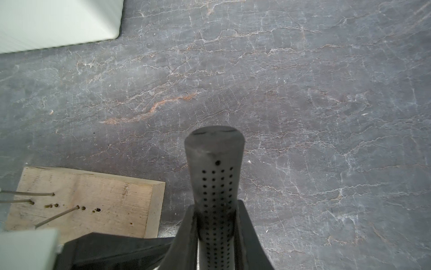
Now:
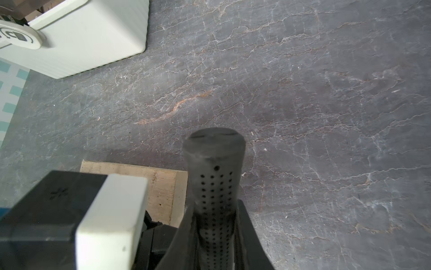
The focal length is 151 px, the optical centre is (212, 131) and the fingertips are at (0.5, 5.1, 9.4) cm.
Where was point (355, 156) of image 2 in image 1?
[330, 172]
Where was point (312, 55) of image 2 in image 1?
[297, 71]
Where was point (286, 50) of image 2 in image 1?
[274, 62]
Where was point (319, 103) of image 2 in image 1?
[301, 118]
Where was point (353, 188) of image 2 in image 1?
[327, 202]
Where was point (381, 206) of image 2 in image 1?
[349, 219]
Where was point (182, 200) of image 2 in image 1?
[158, 216]
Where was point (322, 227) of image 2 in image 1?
[299, 241]
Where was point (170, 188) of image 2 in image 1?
[144, 204]
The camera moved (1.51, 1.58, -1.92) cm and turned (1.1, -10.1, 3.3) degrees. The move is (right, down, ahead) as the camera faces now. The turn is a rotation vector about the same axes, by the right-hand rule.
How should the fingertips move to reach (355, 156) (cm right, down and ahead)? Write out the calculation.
In image 1: (330, 172)
Lens distortion: small
With the camera's turn undone = (330, 172) rotated by (-1.1, 10.1, -3.3) degrees = (384, 174)
Shift in x = 384 - 355 = 29 px
Pixels from centre = 384 - 212 = 172 px
Depth = (focal length · move right - pixels from centre · move ahead) / shift = (151 · 1.51 - 172 · (-1.92)) / 29 = (228.01 - (-330.24)) / 29 = 558.25 / 29 = 19.2 cm
Right of the camera ≈ 18.4 cm
Down from the camera ≈ 3.0 cm
From the fingertips = (right, down, depth) - fingertips = (18.4, 3.0, 19.2) - (0.5, 5.1, 9.4) = (17.9, -2.1, 9.8) cm
Between the fingers? no
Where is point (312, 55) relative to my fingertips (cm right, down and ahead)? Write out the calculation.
In image 1: (297, 71)
Lens distortion: small
With the camera's turn undone = (297, 71) rotated by (-1.1, 10.1, -3.3) degrees = (331, 61)
Shift in x = 331 - 312 = 19 px
Pixels from centre = 331 - 212 = 119 px
Depth = (focal length · move right - pixels from centre · move ahead) / shift = (151 · 1.51 - 119 · (-1.92)) / 19 = (228.01 - (-228.48)) / 19 = 456.49 / 19 = 24.0 cm
Right of the camera ≈ 16.0 cm
Down from the camera ≈ -11.2 cm
From the fingertips = (right, down, depth) - fingertips = (16.0, -11.2, 24.0) - (0.5, 5.1, 9.4) = (15.5, -16.3, 14.6) cm
Between the fingers? no
